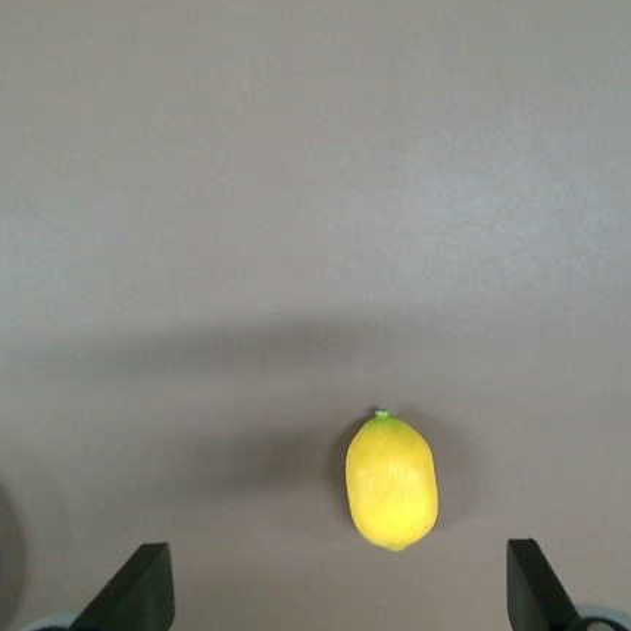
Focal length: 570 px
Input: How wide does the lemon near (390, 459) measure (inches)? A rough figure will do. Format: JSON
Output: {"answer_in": 2}
